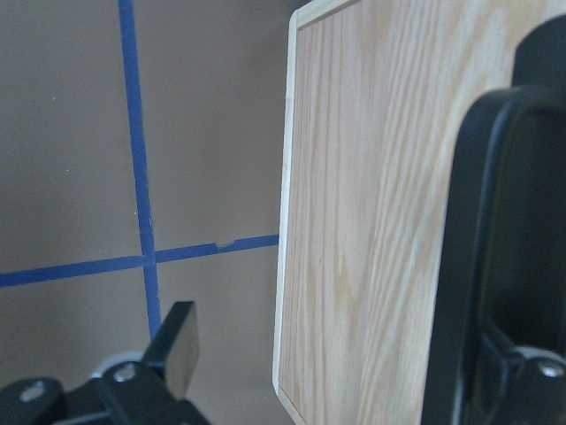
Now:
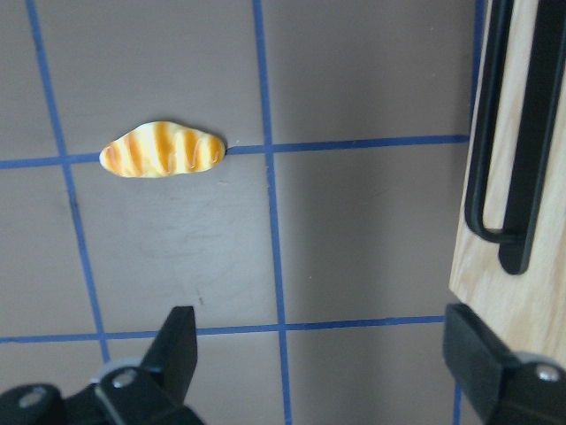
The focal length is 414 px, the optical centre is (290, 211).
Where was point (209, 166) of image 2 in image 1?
out of view
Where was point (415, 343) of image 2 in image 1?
out of view
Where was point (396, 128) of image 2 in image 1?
[11, 258]
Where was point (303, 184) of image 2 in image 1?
out of view
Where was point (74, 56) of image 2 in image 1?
out of view
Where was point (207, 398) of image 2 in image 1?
out of view
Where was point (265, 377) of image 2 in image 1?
out of view
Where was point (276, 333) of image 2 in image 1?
out of view
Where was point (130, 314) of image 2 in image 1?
out of view
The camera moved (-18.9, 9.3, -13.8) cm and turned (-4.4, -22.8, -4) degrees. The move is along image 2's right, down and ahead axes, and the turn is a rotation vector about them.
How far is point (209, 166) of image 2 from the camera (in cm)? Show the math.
Match in image 1: out of view, so can't triangulate
Depth by eye ≈ 46.4 cm
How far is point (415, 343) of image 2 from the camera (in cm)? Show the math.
Match in image 1: out of view, so can't triangulate
Depth by eye ≈ 55.2 cm
